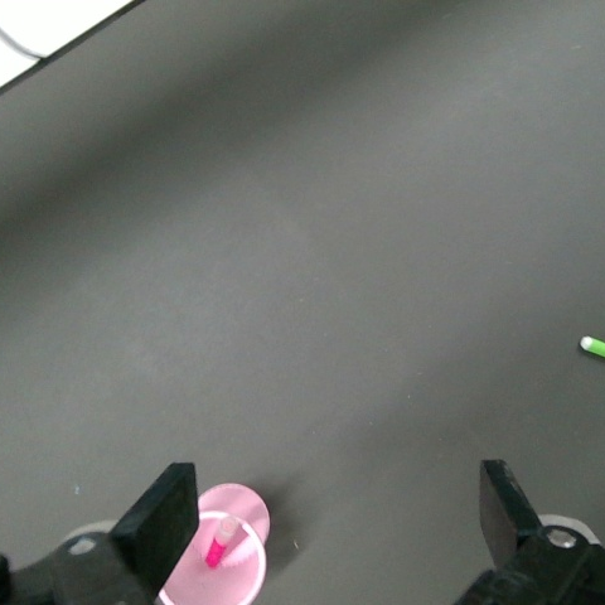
Left of the end effector or right of it, where's the pink cup at (235, 571)?
(A) left
(B) right
A
Give the two-axis move, ignoring depth, that centers the gripper on the pink marker at (221, 546).
(A) 13.6cm right / 19.8cm down
(B) 13.6cm left / 19.8cm up
(C) 13.6cm right / 19.8cm up
(D) 13.6cm left / 19.8cm down
D
From the tips of the fingers, how far forward along the approach axis is the pink marker at (221, 546)?
(A) 29.4cm
(B) 43.9cm
A
Can you tell how far the pink cup at (235, 571) is from the camera?
(A) 23.4cm
(B) 46.1cm
(C) 91.1cm
B
